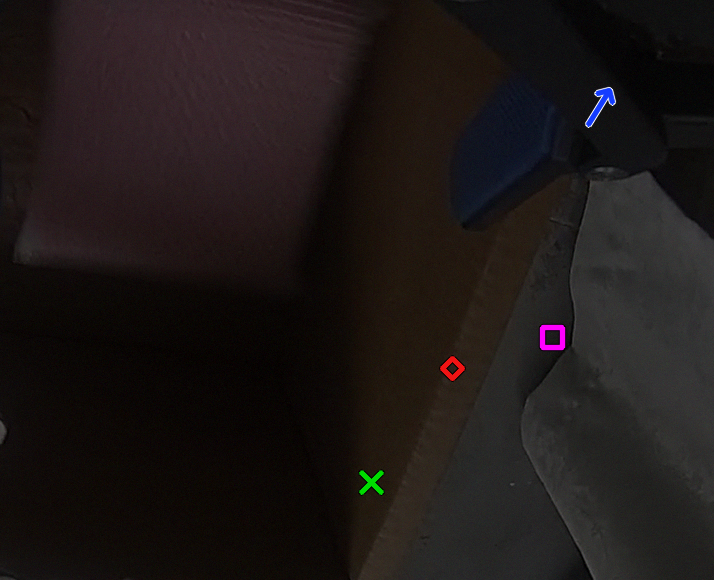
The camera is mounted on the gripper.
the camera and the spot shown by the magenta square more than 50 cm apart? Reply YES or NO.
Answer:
YES
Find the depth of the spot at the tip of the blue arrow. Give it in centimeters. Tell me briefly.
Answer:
Depth: 8.3 cm.
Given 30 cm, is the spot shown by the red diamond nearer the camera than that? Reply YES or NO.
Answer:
YES
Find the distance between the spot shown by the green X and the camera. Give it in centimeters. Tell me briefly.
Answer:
It's roughly 20.5 cm from the lens.
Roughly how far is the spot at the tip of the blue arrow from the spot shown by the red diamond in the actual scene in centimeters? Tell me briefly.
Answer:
Somewhere around 10.1 cm.
